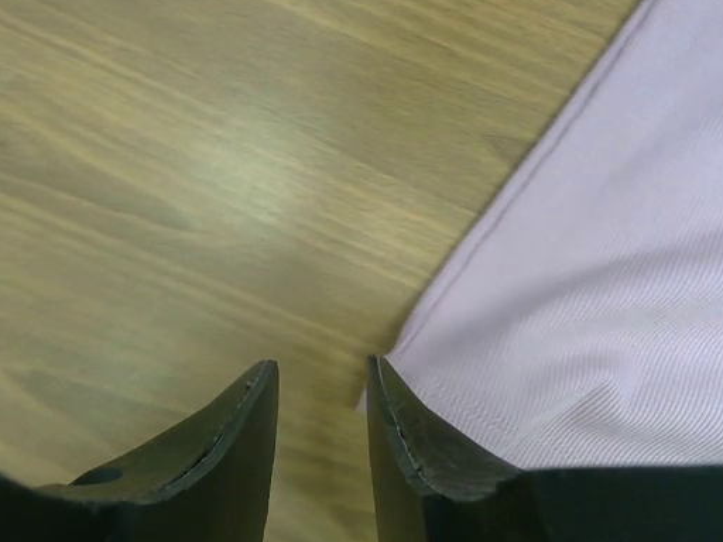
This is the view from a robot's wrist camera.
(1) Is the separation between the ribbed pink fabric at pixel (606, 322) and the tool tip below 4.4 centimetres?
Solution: No
